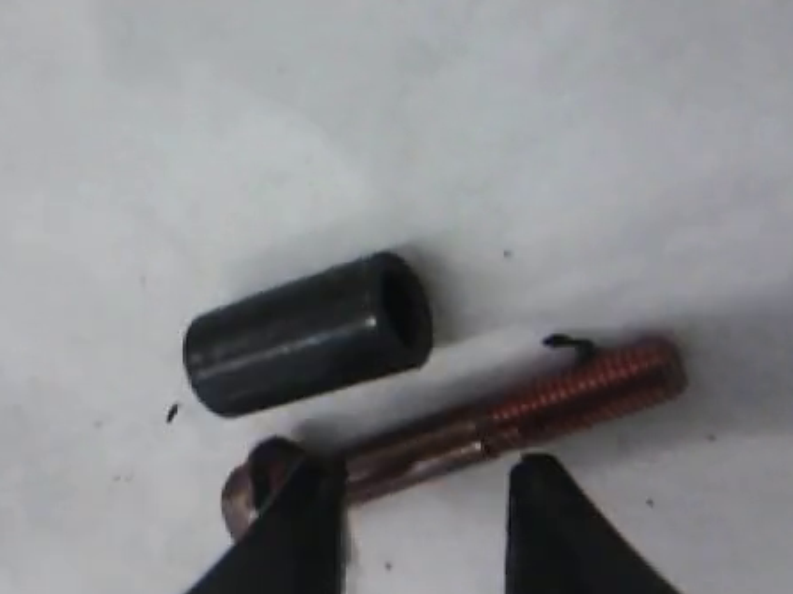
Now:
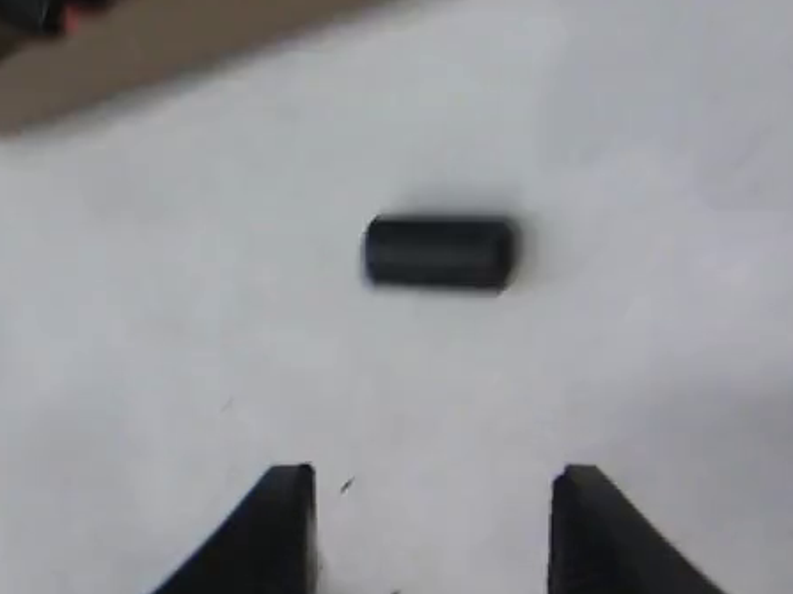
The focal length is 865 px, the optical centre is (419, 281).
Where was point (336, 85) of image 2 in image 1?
out of view
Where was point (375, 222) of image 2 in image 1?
moved
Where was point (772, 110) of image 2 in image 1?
out of view
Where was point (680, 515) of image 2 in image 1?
hidden
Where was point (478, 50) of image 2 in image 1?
out of view
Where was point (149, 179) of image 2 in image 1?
out of view
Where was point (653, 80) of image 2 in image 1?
out of view
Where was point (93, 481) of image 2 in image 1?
out of view
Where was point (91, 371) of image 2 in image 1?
out of view
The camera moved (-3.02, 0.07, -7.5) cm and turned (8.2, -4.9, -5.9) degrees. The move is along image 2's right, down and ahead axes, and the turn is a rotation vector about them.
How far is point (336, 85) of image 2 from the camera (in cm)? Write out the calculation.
Match in image 1: out of view, so can't triangulate
Depth: about 21.4 cm
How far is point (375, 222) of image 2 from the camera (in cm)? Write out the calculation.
Match in image 1: it moved, so can't triangulate
Depth: about 21.8 cm
